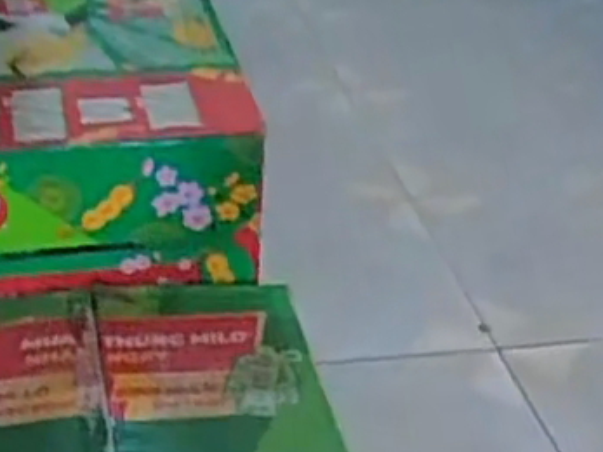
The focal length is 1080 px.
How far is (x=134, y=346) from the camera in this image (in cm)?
63.3

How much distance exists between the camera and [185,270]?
0.676 m

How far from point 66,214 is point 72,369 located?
0.095 meters

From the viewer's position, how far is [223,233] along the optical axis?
0.669 m

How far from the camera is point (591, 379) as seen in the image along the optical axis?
153.5 cm

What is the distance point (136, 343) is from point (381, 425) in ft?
2.794

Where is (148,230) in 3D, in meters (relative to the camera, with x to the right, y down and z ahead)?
(-0.093, 0.003, 0.655)

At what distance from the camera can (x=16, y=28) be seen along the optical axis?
0.737m

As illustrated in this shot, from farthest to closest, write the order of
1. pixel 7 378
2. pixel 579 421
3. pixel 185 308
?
pixel 579 421 > pixel 185 308 > pixel 7 378

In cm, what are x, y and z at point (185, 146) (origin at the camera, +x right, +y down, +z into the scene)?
(-6.7, -4.6, 62.4)

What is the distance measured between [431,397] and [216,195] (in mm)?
891

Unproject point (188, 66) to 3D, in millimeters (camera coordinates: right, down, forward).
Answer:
(-74, -104, 705)

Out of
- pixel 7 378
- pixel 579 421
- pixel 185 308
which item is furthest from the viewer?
pixel 579 421

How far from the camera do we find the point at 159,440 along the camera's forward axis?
1.881 feet

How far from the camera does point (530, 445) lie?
146.1 centimetres

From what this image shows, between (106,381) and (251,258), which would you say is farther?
(251,258)

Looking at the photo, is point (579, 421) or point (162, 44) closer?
point (162, 44)

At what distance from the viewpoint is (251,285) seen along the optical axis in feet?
2.256

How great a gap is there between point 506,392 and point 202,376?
951mm

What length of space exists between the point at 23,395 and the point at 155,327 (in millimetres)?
99

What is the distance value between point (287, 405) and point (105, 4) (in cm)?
33.8

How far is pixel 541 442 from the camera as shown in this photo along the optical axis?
4.816 ft
